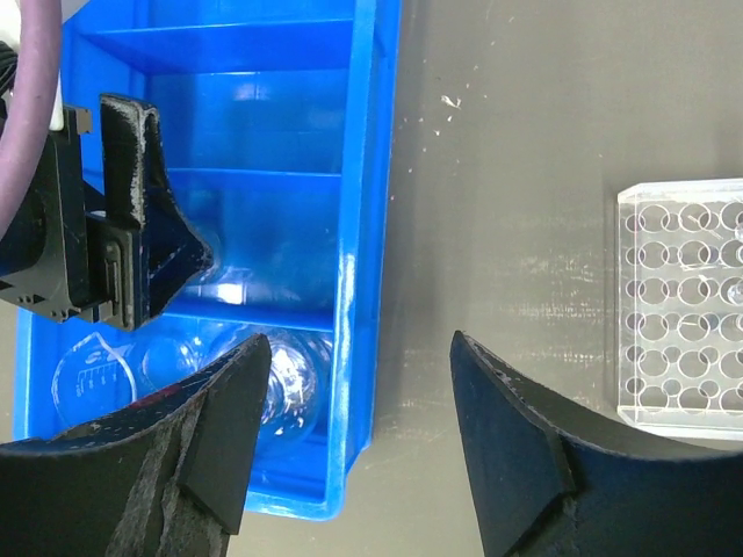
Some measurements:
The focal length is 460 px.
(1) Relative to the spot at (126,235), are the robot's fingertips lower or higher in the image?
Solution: Lower
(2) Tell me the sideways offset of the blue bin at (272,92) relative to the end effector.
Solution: Left 64 mm
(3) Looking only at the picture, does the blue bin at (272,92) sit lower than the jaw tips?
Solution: No
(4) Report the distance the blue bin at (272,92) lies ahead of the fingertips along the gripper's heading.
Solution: About 221 mm
